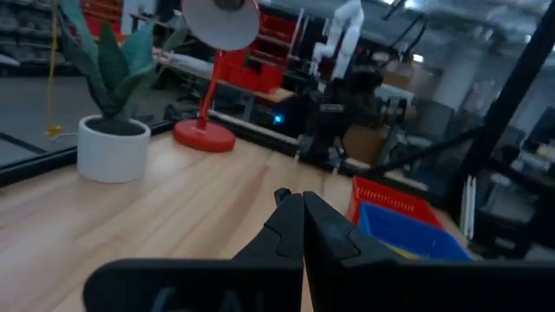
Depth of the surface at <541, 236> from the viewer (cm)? Depth: 77.5 cm.
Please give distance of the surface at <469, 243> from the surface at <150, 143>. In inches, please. Approximately 30.0 in.
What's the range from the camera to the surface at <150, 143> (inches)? Its depth is about 23.7 in.
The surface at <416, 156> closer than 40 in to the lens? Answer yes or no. yes
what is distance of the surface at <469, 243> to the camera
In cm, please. Roughly 65.5 cm from the viewpoint.
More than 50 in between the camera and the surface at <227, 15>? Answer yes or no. no
